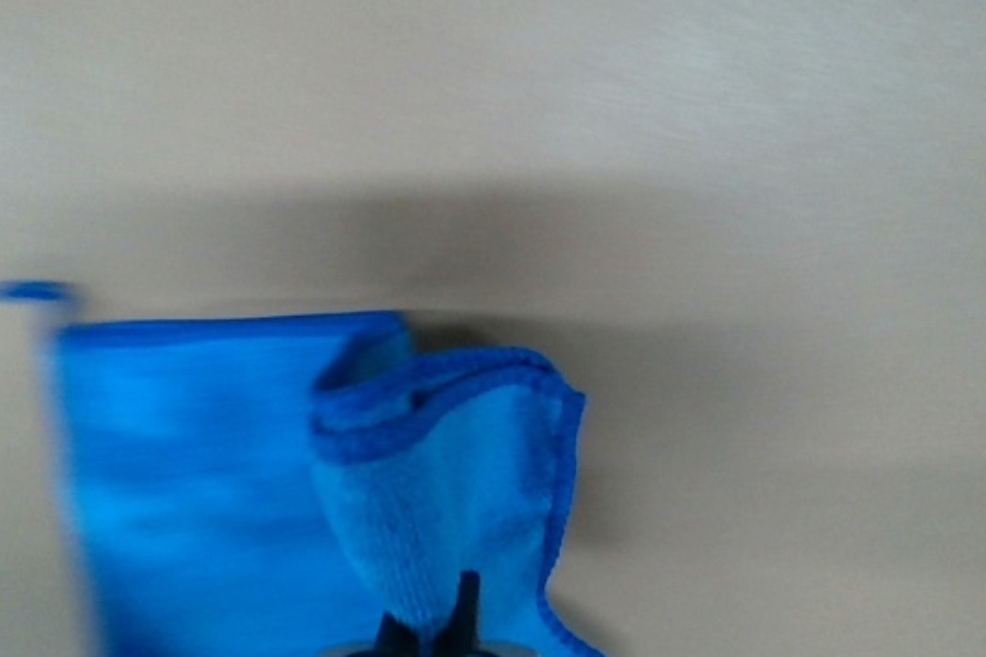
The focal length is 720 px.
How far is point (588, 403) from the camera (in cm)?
20.4
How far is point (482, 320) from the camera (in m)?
0.203
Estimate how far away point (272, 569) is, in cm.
20.3
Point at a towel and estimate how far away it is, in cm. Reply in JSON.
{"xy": [279, 480], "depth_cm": 19.7}
